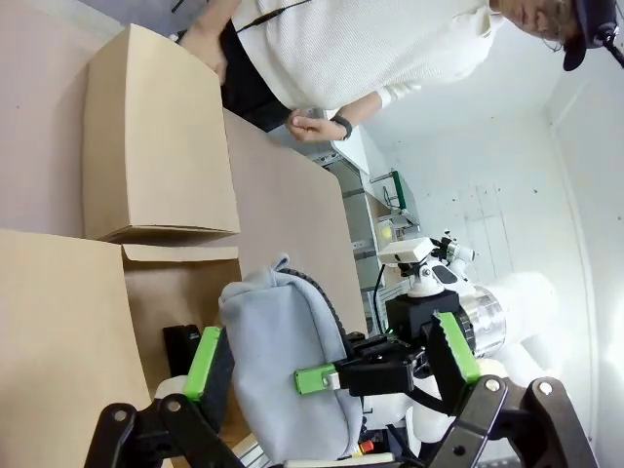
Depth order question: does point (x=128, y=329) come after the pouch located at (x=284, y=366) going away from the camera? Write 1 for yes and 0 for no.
0
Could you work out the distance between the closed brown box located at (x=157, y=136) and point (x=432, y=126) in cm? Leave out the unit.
328.2
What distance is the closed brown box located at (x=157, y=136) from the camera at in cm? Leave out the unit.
33.8
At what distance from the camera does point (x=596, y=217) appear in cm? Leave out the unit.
252.4
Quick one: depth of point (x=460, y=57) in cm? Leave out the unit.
65.3
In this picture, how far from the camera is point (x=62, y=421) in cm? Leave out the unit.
15.0
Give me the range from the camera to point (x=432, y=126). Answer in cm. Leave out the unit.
317.3
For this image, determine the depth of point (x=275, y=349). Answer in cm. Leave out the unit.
29.6
